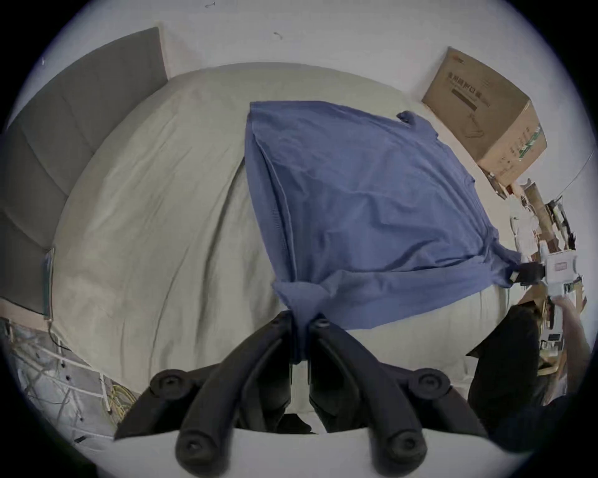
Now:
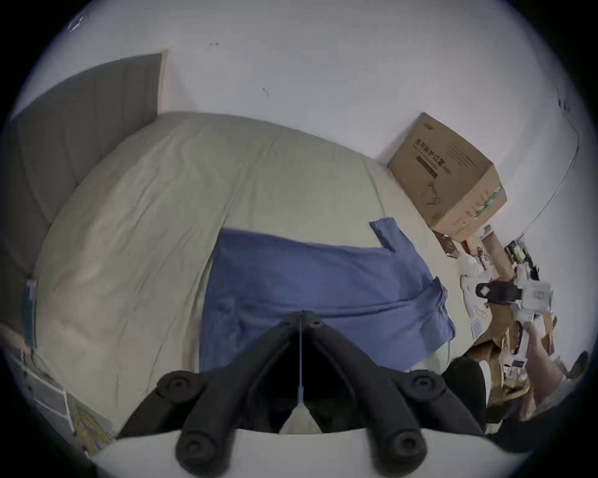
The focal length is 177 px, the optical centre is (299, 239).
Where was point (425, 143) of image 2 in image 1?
[458, 76]
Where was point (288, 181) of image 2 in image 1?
[320, 100]
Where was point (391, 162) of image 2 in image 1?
[426, 96]
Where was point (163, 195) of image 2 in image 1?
[182, 126]
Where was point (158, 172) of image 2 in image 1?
[175, 112]
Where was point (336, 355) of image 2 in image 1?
on the gripper
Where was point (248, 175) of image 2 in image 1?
[274, 97]
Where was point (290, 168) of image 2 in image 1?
[319, 91]
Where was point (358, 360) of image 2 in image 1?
on the gripper
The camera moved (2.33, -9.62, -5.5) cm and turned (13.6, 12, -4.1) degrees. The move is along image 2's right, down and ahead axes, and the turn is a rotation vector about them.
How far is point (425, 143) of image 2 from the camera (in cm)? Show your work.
Same point in image 1: (458, 76)
Lens distortion: too large to triangulate
Depth by eye: about 79.0 cm
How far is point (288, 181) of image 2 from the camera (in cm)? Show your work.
Same point in image 1: (320, 100)
Lens distortion: too large to triangulate
Depth by eye: about 51.4 cm
